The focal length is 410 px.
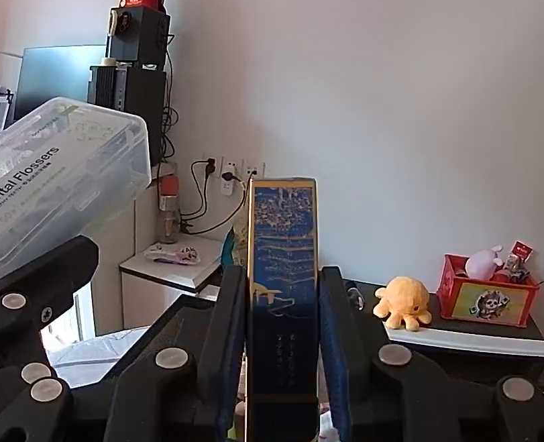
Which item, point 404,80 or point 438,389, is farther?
point 404,80

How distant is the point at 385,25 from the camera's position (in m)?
1.319

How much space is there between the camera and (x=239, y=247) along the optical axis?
146.1cm

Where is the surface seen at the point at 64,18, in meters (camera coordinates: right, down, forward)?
(-1.020, -0.952, 1.644)

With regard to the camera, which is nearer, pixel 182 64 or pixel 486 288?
pixel 486 288

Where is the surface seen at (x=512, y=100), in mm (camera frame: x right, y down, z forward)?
(870, -415, 1262)

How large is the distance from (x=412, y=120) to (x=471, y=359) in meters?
0.839

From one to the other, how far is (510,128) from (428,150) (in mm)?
329

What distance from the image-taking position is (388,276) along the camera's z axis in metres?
1.529

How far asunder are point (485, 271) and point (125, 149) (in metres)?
1.378

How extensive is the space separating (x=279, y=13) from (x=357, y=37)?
0.307 metres

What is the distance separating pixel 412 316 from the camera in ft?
4.050

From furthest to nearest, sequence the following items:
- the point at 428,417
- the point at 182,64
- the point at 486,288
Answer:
the point at 182,64 → the point at 486,288 → the point at 428,417

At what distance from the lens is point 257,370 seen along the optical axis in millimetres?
106

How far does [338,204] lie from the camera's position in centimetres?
151.2

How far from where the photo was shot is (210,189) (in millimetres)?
1606

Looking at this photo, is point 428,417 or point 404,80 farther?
point 404,80

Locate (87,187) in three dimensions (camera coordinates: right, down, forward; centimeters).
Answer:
(-6.2, -1.0, 13.0)

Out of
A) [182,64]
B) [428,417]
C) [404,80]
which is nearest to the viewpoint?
[428,417]

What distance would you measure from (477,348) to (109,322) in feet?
3.996

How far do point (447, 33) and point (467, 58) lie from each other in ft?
0.377

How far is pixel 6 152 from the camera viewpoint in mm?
128

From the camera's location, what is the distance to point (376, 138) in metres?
1.424
